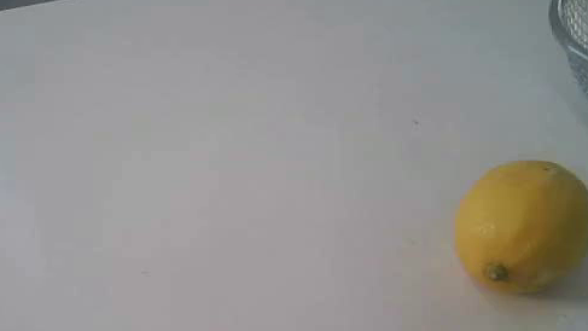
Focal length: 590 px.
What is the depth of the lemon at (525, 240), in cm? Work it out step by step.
Actual size ≈ 5.9 cm
Opposite edges: (525, 161), (525, 294)
Apparent size = 294 − 161 = 133 px
Depth = focal length × actual size / apparent size = 590 × 5.9 / 133 = 26.2 cm
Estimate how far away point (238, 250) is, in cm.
32.9
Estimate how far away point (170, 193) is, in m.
0.377
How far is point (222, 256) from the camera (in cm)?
32.7
